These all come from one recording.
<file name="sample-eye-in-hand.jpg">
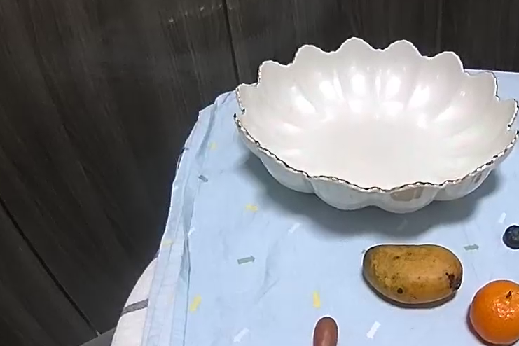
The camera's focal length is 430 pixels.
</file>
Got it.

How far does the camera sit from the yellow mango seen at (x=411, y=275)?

11.8 inches

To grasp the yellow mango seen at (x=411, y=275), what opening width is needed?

1.8 inches

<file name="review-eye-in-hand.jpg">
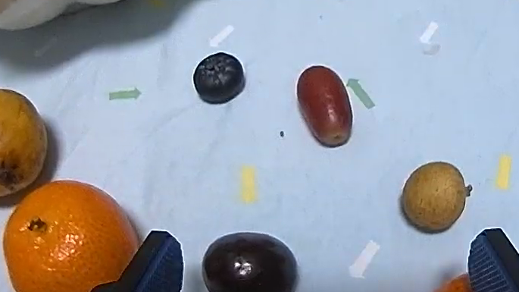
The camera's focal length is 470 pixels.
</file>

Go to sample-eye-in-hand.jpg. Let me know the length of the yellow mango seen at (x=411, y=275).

2.9 inches

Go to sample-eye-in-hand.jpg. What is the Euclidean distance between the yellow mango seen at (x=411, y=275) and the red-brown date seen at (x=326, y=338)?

3.0 inches

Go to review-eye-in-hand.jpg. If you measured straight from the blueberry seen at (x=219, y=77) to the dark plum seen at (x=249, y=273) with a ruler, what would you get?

3.4 inches

